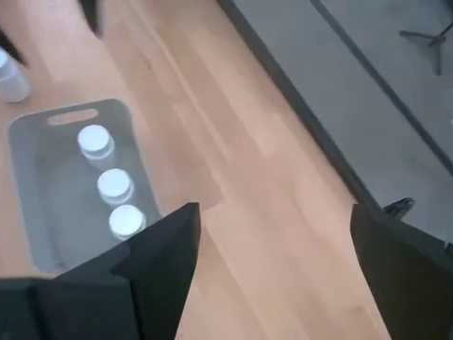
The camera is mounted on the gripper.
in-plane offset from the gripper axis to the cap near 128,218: left 15.7 centimetres, then down 12.6 centimetres
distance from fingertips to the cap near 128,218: 29.9 centimetres
